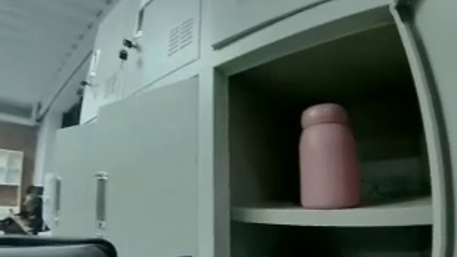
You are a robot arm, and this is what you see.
The open locker at (320,214) appears at a camera distance of 25.3 cm.
The breadth of the pink bottle at (330,155) is about 7.4 cm.
The distance from the camera to the pink bottle at (330,155) is 26.1 cm.
